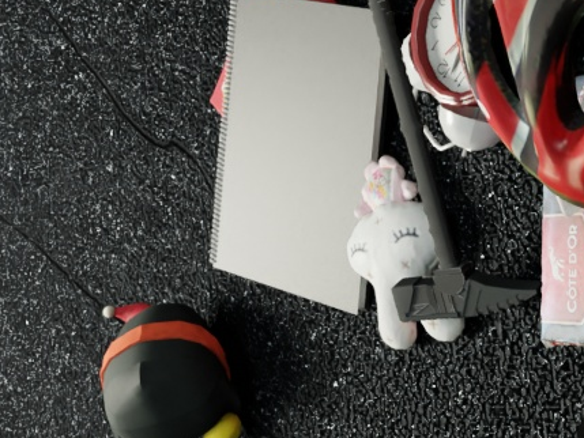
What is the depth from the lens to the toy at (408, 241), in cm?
80.6
